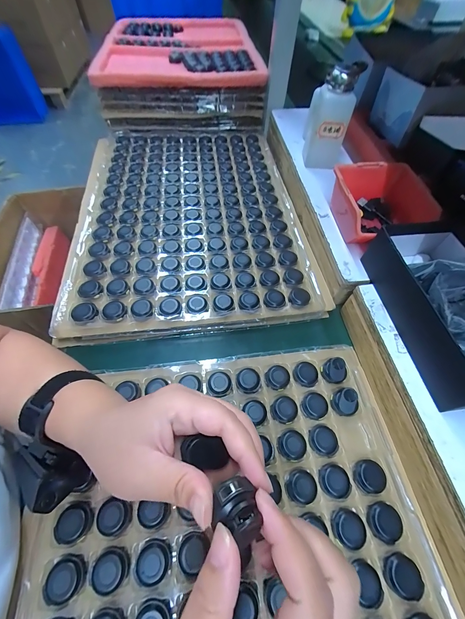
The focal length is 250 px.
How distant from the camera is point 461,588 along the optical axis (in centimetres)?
21.7

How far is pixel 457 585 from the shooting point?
221 millimetres

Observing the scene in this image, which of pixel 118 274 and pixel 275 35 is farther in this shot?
pixel 275 35

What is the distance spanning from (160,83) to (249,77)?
18.9cm

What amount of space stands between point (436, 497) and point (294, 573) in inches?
8.39

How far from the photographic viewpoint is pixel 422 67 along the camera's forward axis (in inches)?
15.60

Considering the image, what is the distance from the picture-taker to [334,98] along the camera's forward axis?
0.374 meters

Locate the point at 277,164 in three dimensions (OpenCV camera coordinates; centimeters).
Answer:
(9.6, -30.9, 53.3)

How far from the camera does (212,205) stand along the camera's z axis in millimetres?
453

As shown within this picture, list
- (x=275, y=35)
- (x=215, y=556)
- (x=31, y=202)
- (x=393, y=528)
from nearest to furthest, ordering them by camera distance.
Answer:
1. (x=215, y=556)
2. (x=393, y=528)
3. (x=275, y=35)
4. (x=31, y=202)

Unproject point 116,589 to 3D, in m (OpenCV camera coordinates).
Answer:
(-0.098, 0.238, 0.213)

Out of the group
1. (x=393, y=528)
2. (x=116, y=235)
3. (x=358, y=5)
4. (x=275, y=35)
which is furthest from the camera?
(x=358, y=5)

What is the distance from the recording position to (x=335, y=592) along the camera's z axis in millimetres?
114

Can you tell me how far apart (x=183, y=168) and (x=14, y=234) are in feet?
1.696

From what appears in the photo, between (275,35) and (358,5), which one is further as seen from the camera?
(358,5)

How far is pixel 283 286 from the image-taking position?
0.369m

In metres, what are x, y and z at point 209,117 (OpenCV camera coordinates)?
(-0.056, -0.458, 0.598)

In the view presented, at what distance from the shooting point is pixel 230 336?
0.359 m

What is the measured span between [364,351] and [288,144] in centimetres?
41.7

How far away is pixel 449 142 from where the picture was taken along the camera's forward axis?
13.70 inches

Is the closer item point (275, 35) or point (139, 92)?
point (275, 35)

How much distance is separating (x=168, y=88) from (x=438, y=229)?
0.581 m

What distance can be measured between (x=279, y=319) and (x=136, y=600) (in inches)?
12.06
